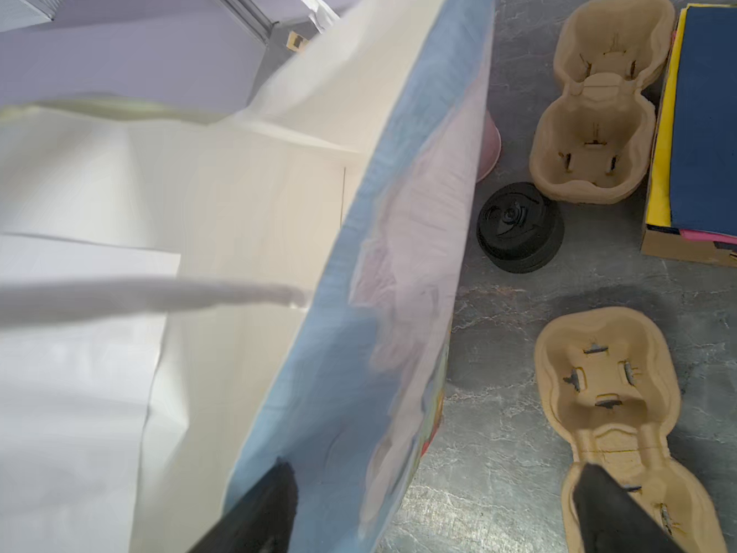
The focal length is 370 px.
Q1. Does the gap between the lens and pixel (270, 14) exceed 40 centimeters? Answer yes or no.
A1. yes

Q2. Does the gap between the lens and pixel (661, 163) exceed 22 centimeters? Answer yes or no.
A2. yes

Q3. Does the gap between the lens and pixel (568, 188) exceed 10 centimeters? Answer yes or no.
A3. yes

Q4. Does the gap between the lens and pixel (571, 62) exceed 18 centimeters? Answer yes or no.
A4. yes

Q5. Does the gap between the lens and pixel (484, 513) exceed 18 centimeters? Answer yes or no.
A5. yes

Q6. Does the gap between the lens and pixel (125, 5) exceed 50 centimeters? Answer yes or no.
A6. yes

